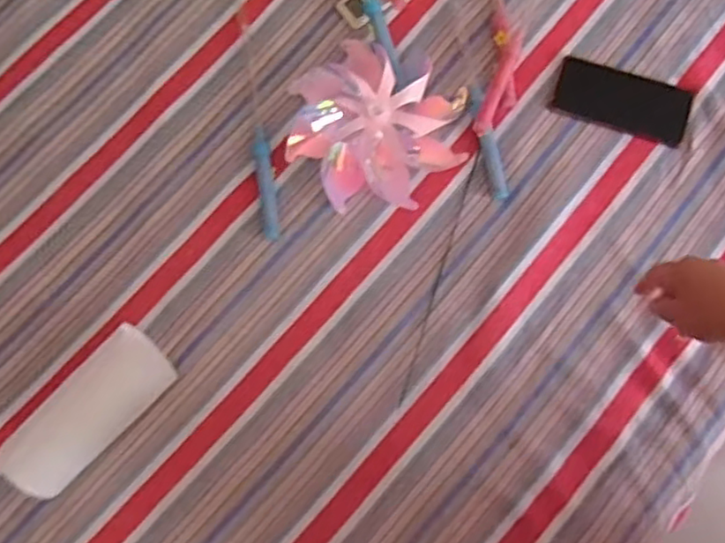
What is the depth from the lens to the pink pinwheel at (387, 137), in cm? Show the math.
Edge pixels: (284, 155), (467, 155)
True size across the view ≈ 21.9 cm
Size in pixels = 467 - 284 = 183 px
Focal length ≈ 660 px
Depth = focal length * true size / size in pixels = 660 * 21.9 / 183 = 79.0 cm
